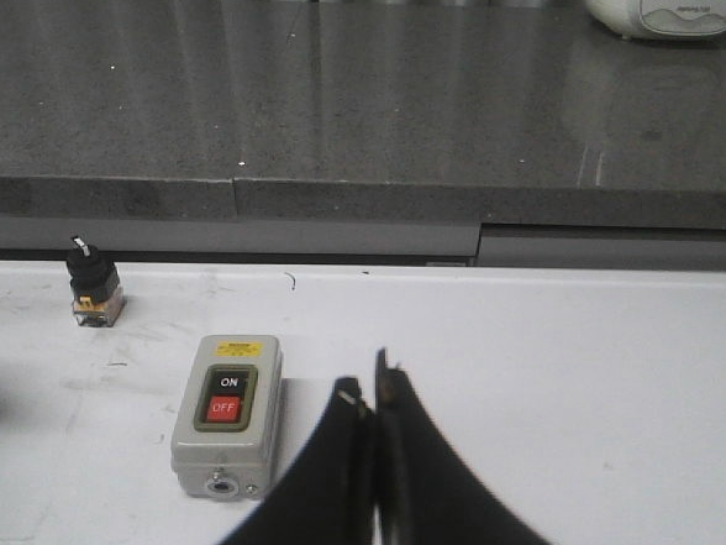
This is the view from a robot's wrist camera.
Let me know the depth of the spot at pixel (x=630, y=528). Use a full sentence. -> The camera is separated from the spot at pixel (x=630, y=528) by 38.1 cm.
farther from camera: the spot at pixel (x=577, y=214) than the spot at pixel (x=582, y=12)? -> No
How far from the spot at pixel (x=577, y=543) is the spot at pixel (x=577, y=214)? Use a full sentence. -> The distance separating the spot at pixel (x=577, y=214) and the spot at pixel (x=577, y=543) is roughly 27.9 cm.
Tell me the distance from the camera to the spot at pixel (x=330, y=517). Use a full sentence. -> The spot at pixel (x=330, y=517) is at a depth of 7.0 cm.
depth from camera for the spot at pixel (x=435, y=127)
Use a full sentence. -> From the look of it, the spot at pixel (x=435, y=127) is 61.8 cm from the camera.
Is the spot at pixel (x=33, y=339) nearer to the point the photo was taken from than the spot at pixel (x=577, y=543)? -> No
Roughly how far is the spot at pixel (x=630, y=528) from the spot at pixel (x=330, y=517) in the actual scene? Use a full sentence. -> The spot at pixel (x=630, y=528) and the spot at pixel (x=330, y=517) sit about 37.6 cm from each other.
